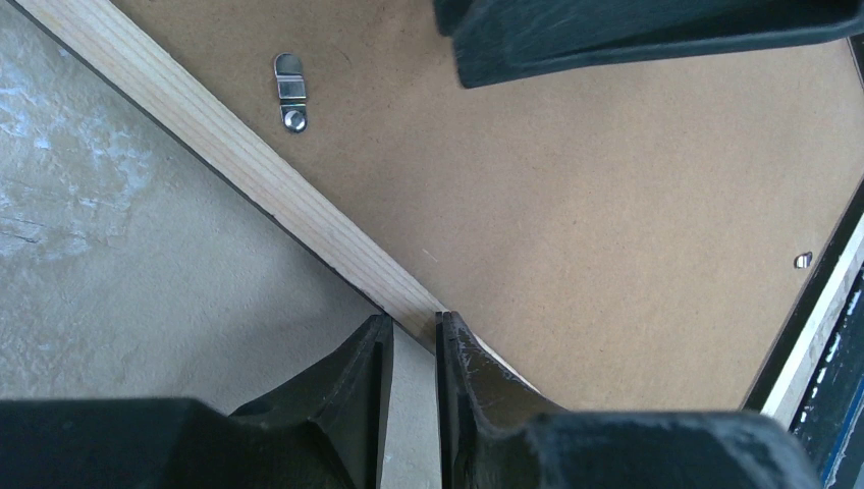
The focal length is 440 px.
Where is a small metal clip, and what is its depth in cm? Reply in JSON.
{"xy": [286, 65], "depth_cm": 13.3}
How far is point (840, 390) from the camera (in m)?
0.33
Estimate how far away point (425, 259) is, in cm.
16.4
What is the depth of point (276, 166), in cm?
12.3
